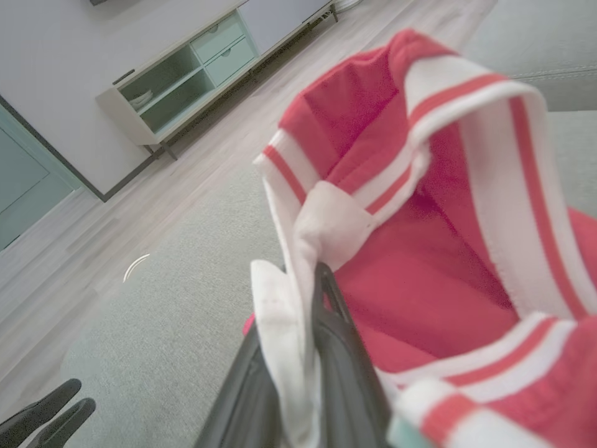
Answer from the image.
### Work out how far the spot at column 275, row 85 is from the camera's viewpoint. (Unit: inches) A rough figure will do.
85 inches

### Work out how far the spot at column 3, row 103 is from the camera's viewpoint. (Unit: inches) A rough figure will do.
64 inches

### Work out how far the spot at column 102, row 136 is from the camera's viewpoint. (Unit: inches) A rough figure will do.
77 inches

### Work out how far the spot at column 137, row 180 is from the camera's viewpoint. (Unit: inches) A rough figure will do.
81 inches

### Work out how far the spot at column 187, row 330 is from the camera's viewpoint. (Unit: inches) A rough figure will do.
10 inches

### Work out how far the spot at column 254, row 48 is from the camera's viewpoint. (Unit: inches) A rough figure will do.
90 inches

